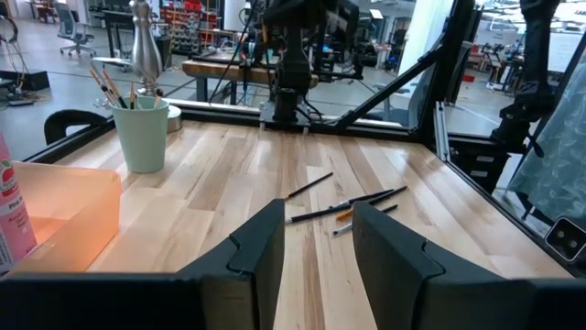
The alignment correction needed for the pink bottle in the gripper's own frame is 25.6 cm left and 8.8 cm down.
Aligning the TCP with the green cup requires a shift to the left.
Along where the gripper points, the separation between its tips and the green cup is 33.4 cm.
